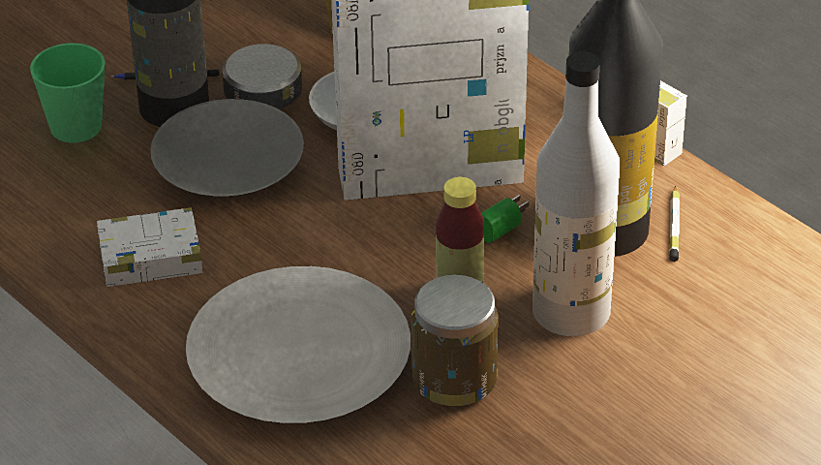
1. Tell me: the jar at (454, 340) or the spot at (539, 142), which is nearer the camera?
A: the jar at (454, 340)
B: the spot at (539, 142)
A
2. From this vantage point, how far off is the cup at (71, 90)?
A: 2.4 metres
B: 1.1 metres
A
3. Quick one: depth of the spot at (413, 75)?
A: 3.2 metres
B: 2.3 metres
B
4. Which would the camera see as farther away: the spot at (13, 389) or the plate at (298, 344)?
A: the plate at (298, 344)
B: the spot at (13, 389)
B
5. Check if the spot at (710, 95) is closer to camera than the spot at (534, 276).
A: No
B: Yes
A
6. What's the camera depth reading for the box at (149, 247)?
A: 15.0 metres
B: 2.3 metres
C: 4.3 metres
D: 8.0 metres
B
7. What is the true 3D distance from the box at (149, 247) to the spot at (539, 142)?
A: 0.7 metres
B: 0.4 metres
B
